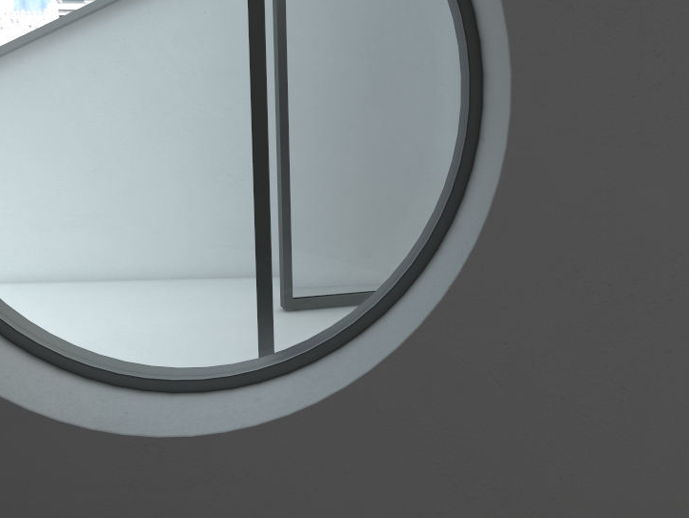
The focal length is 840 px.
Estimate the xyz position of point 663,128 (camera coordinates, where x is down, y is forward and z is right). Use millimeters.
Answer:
(-274, 1800, 668)

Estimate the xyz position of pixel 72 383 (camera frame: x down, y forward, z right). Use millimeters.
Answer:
(302, 2036, -662)

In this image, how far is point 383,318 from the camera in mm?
2085

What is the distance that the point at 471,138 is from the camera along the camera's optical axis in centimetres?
204

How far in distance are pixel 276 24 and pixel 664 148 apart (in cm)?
3711

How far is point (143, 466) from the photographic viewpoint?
187 centimetres

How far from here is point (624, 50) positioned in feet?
5.79

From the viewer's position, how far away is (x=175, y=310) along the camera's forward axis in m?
21.1

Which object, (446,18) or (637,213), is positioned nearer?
(637,213)

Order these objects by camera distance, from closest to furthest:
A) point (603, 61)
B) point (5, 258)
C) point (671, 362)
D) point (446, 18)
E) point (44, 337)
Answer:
point (603, 61) < point (671, 362) < point (44, 337) < point (5, 258) < point (446, 18)

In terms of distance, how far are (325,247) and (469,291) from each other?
4704 cm

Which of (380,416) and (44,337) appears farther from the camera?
(44,337)

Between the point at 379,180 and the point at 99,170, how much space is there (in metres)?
28.6

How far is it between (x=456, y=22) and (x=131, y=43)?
825cm

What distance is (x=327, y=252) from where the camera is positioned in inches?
1924

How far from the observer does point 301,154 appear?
48.5m

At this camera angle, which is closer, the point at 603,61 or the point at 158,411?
the point at 603,61

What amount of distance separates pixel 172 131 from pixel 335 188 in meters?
27.4

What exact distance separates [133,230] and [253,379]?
66.6 feet

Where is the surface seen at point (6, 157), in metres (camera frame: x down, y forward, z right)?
(-2.54, 20.80, -8.50)

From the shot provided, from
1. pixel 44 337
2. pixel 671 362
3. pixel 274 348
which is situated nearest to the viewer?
pixel 671 362

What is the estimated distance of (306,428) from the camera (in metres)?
1.87

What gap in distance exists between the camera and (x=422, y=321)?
6.06 ft
